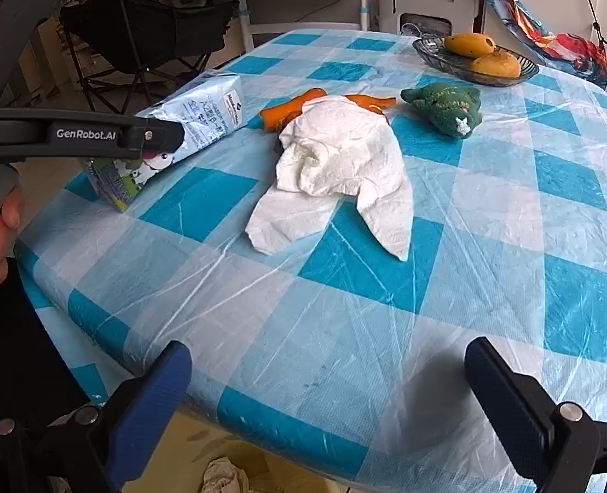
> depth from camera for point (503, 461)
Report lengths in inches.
3.1
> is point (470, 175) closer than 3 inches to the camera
Nope.
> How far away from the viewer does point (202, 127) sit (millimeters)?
213
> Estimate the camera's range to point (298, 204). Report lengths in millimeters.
174
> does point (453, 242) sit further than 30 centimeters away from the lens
Nope.
